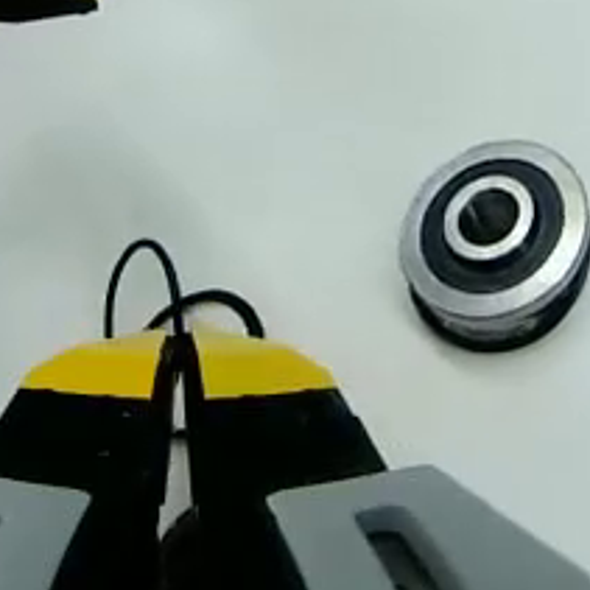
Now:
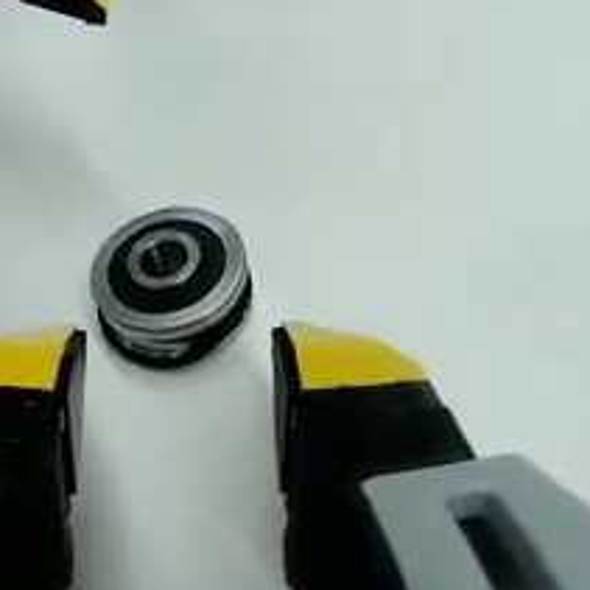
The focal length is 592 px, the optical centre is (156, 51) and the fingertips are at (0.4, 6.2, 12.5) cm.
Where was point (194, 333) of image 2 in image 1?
[548, 298]
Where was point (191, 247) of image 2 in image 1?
[520, 196]
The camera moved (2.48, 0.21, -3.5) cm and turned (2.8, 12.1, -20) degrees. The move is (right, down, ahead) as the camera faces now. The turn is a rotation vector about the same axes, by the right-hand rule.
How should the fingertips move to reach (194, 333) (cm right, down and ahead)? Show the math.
In image 1: (548, 298)
Lens distortion: too large to triangulate
Estimated depth ≈ 13.3 cm
Right of the camera ≈ 0.9 cm
Down from the camera ≈ 6.9 cm
Offset = (right, down, depth) - fingertips = (0.9, 6.9, 13.3) - (0.4, 6.2, 12.5) = (0.5, 0.7, 0.8) cm
Between the fingers? maybe
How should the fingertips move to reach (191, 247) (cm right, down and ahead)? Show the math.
In image 1: (520, 196)
Lens distortion: too large to triangulate
Estimated depth ≈ 14.6 cm
Right of the camera ≈ 0.9 cm
Down from the camera ≈ 5.0 cm
Offset = (right, down, depth) - fingertips = (0.9, 5.0, 14.6) - (0.4, 6.2, 12.5) = (0.5, -1.2, 2.1) cm
Between the fingers? no
